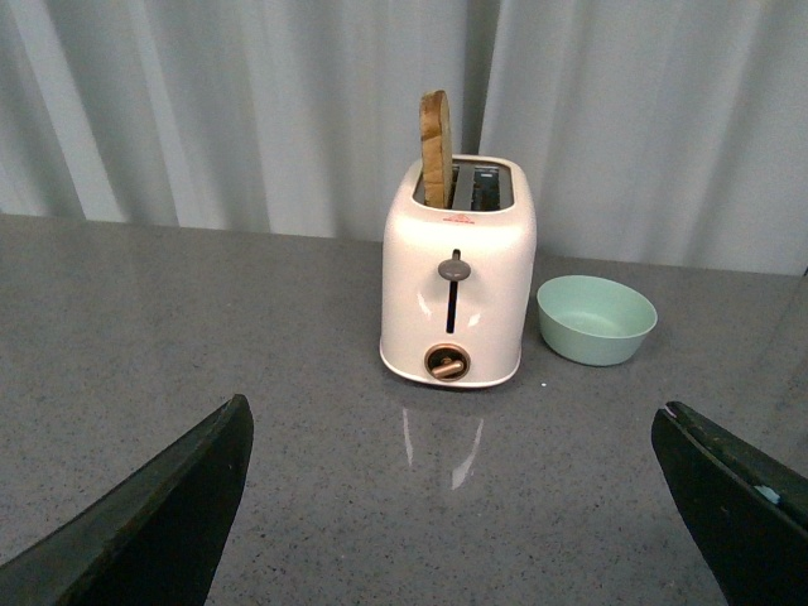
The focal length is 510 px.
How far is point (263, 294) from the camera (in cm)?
61.4
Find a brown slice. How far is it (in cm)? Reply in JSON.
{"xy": [436, 131], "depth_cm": 41.6}
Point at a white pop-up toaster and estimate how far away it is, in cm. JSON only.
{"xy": [458, 261], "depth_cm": 36.8}
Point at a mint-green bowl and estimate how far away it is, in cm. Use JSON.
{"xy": [596, 321], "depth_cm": 56.6}
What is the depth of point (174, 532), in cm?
7.3
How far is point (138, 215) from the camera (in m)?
0.801
